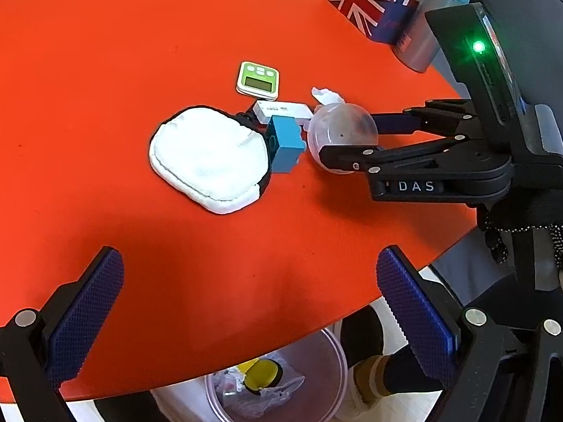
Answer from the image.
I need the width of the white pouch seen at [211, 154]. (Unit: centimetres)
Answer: 9 cm
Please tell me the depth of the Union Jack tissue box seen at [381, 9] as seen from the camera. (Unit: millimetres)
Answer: 417 mm
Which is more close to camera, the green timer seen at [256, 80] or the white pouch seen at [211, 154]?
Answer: the white pouch
